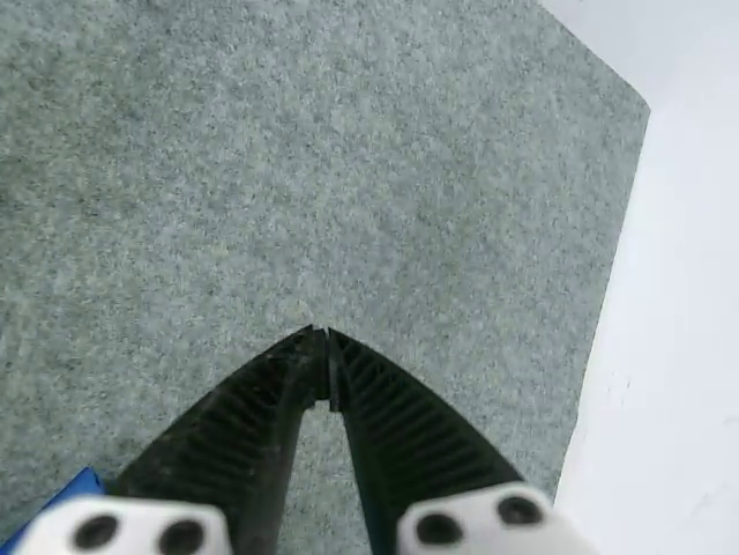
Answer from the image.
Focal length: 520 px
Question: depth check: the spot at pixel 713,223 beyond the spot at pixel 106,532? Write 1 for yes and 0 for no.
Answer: 1

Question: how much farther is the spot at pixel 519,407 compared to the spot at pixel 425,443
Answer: 0.302m

